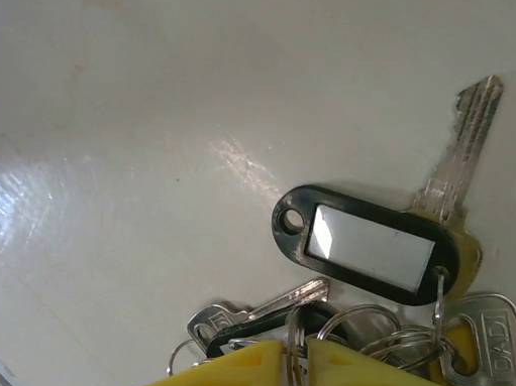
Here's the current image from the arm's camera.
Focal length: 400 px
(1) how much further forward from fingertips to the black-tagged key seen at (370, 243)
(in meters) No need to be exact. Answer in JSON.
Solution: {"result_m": 0.02}
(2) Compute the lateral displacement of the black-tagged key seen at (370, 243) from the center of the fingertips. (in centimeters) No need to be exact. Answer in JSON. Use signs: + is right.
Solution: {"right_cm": 2}
